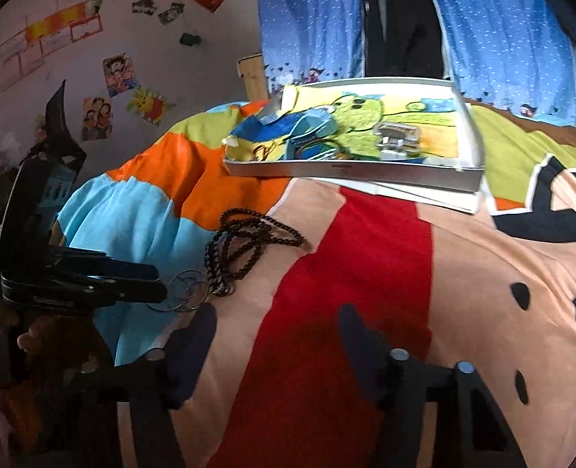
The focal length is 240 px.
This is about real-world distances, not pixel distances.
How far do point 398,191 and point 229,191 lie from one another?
0.215 metres

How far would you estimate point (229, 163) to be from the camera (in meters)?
0.338

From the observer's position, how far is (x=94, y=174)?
1484 millimetres

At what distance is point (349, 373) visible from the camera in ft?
0.416

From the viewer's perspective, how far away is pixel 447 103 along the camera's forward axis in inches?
11.89

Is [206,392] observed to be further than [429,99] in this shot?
No

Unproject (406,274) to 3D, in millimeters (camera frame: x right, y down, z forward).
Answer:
(102, 33, 189)

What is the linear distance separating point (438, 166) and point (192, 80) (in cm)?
237.4

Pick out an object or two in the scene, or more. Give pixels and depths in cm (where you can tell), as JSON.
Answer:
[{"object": "necklace", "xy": [241, 243]}, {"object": "shallow white tray", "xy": [352, 170], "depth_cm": 26.9}, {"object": "hoops", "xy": [186, 294]}]

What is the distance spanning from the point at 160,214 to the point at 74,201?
1.063 ft

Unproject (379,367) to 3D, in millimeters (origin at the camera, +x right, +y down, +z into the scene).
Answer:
(31, 44, 68)

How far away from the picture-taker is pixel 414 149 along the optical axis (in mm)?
257

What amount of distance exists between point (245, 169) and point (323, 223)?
0.480ft

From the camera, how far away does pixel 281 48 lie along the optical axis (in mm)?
1065

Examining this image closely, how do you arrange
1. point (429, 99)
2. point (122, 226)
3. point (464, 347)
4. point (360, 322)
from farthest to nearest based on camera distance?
point (429, 99) → point (122, 226) → point (464, 347) → point (360, 322)

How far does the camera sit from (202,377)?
0.139 meters

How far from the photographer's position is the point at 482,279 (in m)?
0.152

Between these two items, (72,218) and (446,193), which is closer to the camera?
(446,193)
